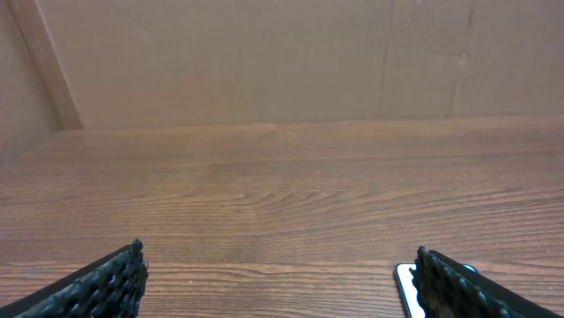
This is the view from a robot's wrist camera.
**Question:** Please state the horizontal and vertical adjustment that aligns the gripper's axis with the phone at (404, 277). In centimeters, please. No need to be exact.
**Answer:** Go 12 cm to the right and 15 cm down.

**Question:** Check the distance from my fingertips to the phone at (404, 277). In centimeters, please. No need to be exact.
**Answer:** About 23 cm from the phone at (404, 277).

